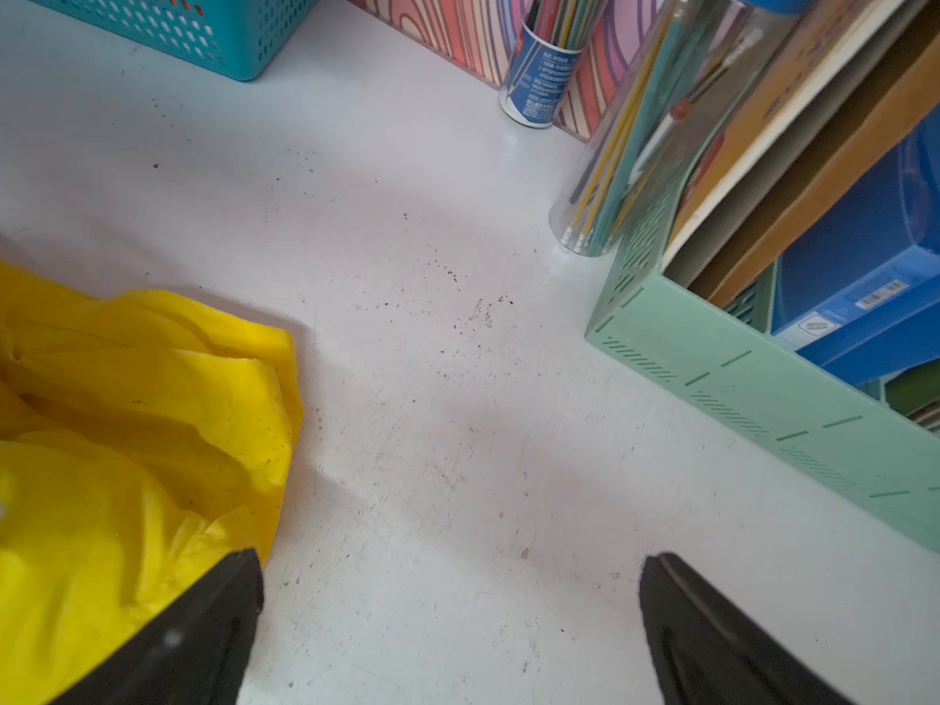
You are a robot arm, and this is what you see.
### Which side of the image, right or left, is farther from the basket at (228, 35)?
right

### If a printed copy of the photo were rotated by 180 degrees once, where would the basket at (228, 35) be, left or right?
right

